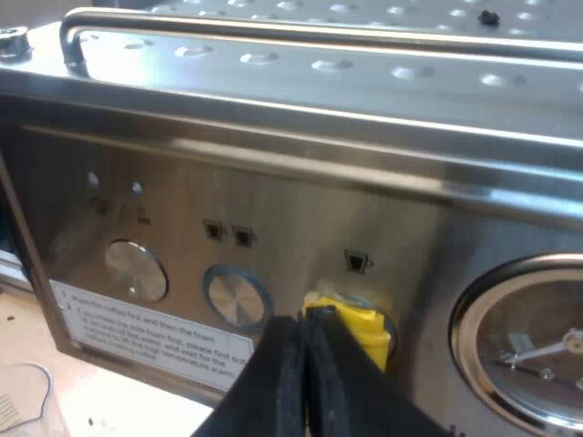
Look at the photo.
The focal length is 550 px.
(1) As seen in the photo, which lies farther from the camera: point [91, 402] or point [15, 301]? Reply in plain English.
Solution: Point [15, 301] is more distant.
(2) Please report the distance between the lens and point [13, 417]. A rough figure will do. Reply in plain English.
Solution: 0.44 metres.
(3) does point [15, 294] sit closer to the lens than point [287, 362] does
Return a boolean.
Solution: false
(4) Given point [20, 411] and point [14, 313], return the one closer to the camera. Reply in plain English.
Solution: Point [20, 411], by the look of it.
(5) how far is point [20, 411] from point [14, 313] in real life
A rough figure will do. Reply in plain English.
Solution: Just about 0.13 metres.
